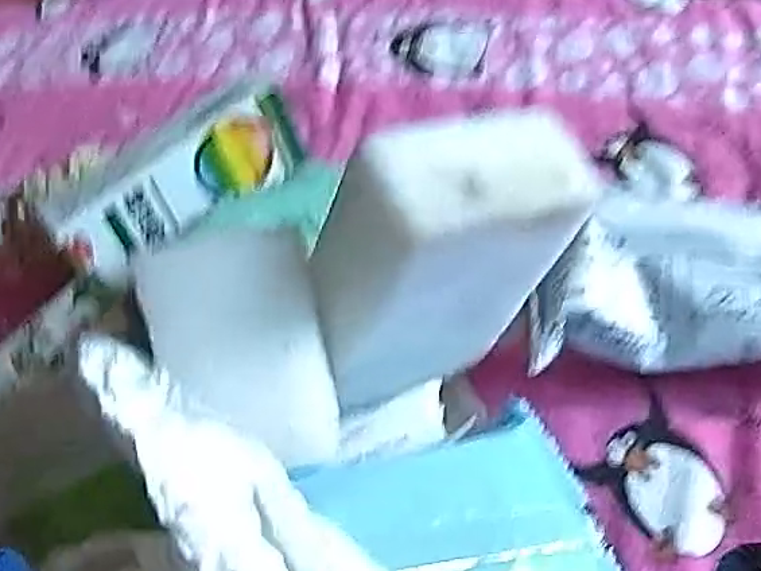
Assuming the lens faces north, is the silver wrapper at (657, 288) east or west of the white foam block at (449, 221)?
east
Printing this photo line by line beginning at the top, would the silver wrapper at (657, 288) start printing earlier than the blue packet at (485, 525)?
yes
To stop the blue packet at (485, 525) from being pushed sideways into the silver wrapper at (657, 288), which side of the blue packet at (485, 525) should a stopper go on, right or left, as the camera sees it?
right
